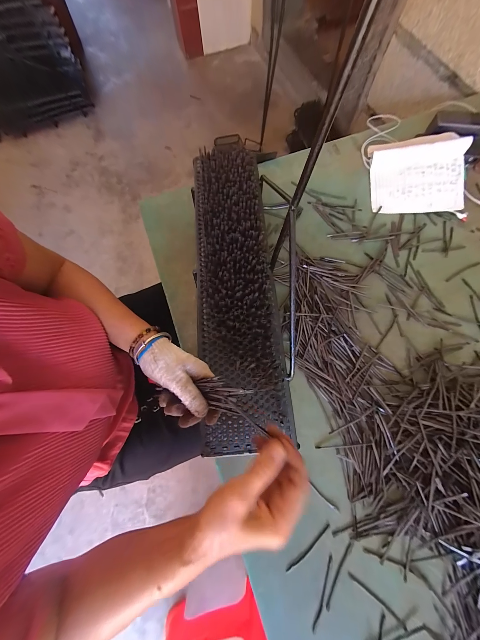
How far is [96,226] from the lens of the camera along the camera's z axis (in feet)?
4.50

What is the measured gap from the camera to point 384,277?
49.9cm

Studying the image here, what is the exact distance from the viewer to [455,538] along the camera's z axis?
0.34 metres

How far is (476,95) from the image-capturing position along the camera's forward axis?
0.66 m

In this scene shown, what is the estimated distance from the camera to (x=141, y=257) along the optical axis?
1307mm

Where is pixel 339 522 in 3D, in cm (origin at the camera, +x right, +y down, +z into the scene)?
(16.4, 33.3, 36.4)

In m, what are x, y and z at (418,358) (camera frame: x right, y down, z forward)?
(0.361, 0.077, 0.447)

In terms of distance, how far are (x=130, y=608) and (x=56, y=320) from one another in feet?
1.03

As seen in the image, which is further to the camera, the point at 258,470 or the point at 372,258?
the point at 372,258

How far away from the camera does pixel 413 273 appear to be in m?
0.50

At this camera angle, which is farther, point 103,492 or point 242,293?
point 103,492

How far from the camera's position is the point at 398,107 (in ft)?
3.05

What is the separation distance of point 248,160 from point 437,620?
835mm

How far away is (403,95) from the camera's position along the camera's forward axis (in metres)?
0.90

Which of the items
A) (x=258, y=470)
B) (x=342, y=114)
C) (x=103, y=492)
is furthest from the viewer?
(x=342, y=114)

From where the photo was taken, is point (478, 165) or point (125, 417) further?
point (478, 165)

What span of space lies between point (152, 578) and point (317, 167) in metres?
0.88

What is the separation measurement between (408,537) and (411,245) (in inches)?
22.38

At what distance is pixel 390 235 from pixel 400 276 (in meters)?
0.11

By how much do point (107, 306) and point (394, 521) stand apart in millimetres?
569

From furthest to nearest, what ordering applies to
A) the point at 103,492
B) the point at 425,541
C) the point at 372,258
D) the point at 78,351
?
the point at 103,492, the point at 372,258, the point at 425,541, the point at 78,351

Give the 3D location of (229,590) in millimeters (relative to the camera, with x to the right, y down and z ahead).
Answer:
(-39, 975, 799)

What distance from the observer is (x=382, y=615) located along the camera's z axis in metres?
0.33
